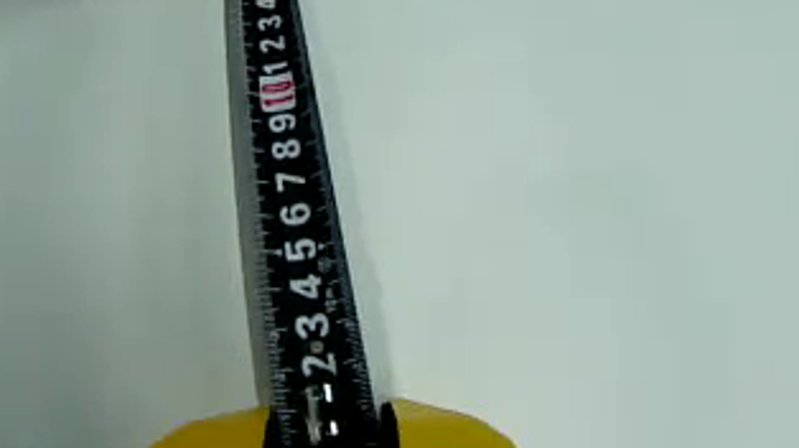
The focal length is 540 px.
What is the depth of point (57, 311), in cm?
14.4
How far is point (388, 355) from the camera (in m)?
0.14
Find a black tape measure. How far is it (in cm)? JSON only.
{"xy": [321, 400], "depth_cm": 11.3}
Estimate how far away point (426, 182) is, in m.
0.16
